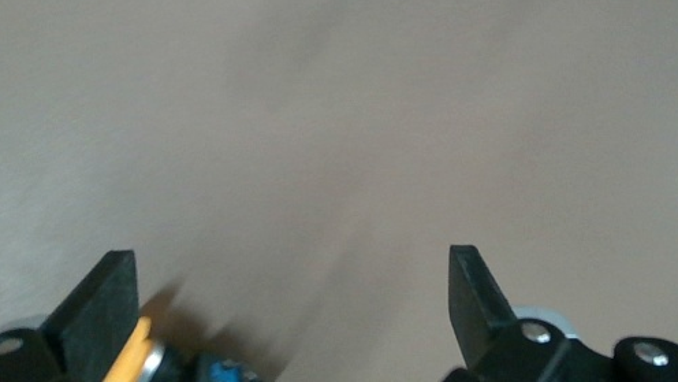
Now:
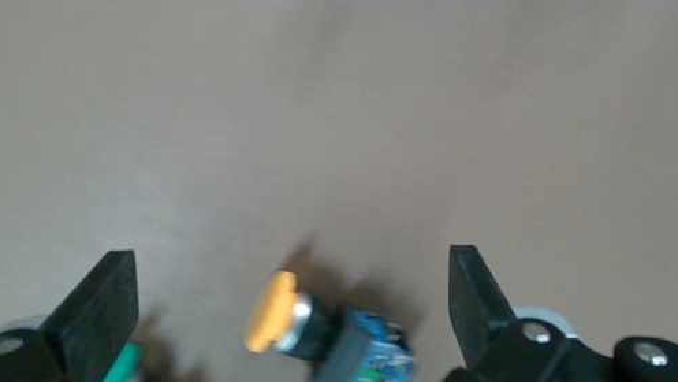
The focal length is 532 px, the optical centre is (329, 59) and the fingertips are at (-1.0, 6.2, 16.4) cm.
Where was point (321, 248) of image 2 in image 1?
[184, 294]
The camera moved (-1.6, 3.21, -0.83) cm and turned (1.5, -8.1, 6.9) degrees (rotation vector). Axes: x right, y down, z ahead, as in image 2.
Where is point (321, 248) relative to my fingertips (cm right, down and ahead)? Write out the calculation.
Same point in image 1: (184, 294)
Lens distortion: small
With the camera's turn undone = (184, 294) rotated by (-1.5, 8.1, -6.9) degrees = (290, 316)
Parallax in y = 316 - 248 = 68 px
Pixels from centre = 316 - 59 = 257 px
Depth = (focal length * move down - pixels from centre * move ahead) / parallax = (532 * 3.21 - 257 * (-0.83)) / 68 = (1707.72 - (-213.31)) / 68 = 1921.03 / 68 = 28.3 cm
Right of the camera = (x - centre x) * depth / focal length = (321 - 329) * 28.3 / 532 = -0.4 cm
Down from the camera = (y - centre y) * depth / focal length = (248 - 59) * 28.3 / 532 = 10.1 cm
Offset = (right, down, depth) - fingertips = (-0.4, 10.1, 28.3) - (-1.0, 6.2, 16.4) = (0.6, 3.9, 11.9) cm
Between the fingers? no
